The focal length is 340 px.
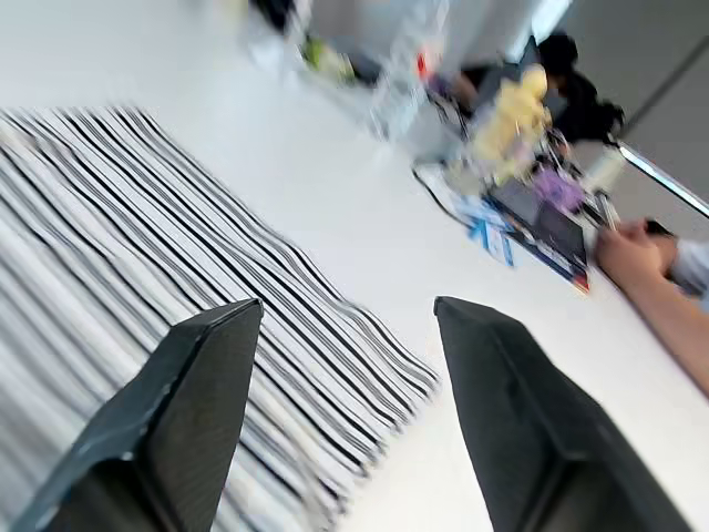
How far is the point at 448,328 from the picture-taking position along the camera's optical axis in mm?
96

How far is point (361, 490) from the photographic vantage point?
0.17m

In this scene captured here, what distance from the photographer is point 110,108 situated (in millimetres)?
274

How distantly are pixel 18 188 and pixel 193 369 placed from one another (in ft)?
0.68

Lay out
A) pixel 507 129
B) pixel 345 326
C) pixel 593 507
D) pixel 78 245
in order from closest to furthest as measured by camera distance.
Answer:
pixel 593 507
pixel 78 245
pixel 345 326
pixel 507 129

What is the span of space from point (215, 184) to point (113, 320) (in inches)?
5.90

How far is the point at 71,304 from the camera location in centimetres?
15.8

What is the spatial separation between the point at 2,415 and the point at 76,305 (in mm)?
55

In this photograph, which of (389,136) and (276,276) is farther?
(389,136)

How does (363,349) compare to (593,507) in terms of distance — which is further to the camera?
(363,349)

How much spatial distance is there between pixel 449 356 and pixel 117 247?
0.628 ft

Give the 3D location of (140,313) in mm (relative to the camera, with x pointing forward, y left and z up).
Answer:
(172, 109, -14)

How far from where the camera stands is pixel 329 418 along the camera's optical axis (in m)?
0.18

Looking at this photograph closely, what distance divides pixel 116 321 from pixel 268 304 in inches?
3.15

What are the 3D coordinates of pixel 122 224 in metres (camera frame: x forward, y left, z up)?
(0.203, 0.140, 0.037)

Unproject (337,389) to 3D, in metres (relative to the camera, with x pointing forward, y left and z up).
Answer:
(0.197, 0.010, -0.061)

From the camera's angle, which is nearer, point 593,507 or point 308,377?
point 593,507

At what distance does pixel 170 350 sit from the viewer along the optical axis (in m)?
0.07

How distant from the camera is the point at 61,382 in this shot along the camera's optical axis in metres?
0.14

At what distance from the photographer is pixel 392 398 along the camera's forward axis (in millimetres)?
213

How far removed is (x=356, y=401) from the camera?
198mm

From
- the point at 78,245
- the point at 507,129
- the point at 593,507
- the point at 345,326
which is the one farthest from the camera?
the point at 507,129

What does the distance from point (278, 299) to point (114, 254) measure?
9.4cm
